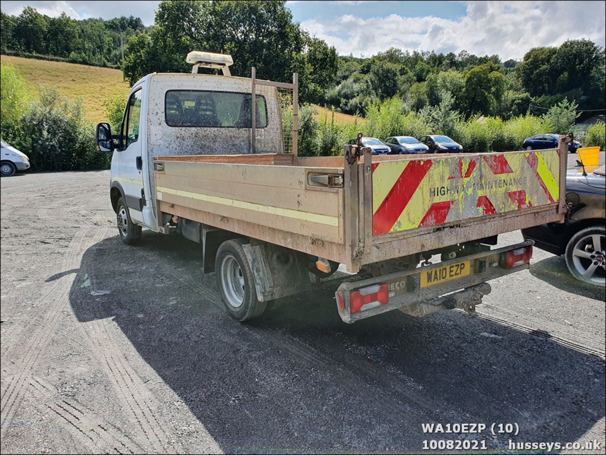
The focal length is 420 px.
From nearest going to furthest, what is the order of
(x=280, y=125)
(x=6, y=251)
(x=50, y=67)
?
(x=6, y=251), (x=50, y=67), (x=280, y=125)

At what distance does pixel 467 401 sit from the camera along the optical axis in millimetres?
2832

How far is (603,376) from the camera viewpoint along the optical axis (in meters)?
2.95

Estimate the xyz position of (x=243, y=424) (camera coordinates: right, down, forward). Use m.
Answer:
(-0.38, 1.26, 2.69)

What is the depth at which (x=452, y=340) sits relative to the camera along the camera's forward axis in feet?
12.3

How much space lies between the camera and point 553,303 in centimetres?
432

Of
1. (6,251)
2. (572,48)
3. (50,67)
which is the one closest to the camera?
(6,251)

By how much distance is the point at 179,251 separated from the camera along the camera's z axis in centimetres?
690

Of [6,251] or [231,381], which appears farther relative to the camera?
[231,381]

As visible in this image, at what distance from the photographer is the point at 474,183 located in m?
3.26

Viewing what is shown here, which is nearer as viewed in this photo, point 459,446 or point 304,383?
point 459,446

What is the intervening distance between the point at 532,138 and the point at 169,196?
30424 mm

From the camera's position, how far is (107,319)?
4312 mm

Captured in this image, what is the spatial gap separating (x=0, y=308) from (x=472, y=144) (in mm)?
31597

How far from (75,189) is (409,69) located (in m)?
73.8

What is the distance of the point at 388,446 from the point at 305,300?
2.41 m

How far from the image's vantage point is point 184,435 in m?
2.60

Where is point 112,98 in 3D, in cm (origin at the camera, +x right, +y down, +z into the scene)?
(-1103, -745, 2448)

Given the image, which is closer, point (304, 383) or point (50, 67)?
point (50, 67)

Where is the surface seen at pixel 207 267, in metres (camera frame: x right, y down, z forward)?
(-1.05, 0.45, 4.67)

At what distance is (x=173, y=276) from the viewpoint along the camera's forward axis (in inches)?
225

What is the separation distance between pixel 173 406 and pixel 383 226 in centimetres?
188

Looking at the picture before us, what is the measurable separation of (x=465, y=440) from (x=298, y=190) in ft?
6.21
